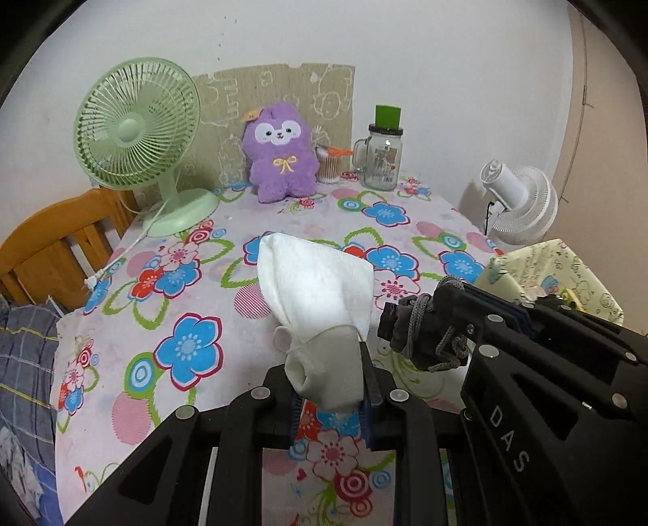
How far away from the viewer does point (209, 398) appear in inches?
7.49

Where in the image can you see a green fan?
(138, 126)

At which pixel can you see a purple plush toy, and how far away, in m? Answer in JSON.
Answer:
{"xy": [282, 154], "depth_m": 0.412}

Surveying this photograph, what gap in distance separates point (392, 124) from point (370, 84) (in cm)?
16.3

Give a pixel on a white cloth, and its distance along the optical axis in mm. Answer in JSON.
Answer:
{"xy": [316, 291], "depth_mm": 99}

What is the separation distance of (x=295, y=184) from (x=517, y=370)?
45.7cm

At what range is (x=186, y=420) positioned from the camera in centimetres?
6.0

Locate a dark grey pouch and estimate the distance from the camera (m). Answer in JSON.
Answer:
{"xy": [421, 328], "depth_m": 0.140}

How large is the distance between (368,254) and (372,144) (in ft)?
0.866

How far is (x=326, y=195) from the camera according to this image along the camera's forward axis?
476 mm

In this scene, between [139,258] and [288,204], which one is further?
[288,204]

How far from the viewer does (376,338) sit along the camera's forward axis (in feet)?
0.794

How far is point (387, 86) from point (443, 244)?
0.429 meters

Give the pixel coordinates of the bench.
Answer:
(122, 384)

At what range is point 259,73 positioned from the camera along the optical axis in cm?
37.3

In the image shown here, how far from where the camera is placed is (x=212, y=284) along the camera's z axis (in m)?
0.294

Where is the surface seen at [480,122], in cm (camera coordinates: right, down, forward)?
(48.7, -50.9, 55.4)

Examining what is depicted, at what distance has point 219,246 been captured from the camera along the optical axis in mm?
353

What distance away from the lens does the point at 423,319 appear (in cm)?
13.9

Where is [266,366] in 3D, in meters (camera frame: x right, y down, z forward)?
(-0.056, 0.078, 0.219)

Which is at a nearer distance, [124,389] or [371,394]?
[371,394]

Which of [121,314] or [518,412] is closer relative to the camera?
[518,412]
